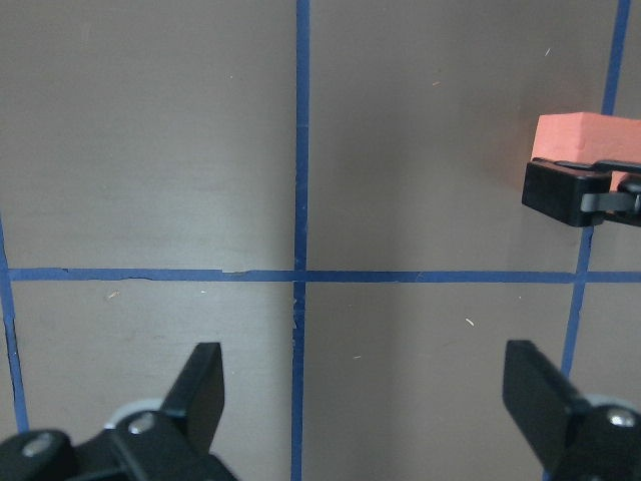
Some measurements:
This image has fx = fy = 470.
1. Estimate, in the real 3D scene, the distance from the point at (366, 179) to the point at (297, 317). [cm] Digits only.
12.7
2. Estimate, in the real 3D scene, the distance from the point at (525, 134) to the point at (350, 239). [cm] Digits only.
16.1
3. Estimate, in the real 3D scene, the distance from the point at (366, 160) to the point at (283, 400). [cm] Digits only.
21.8
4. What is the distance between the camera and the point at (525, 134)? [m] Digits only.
0.369
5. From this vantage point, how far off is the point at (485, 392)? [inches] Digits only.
16.5
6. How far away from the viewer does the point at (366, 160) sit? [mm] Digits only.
367
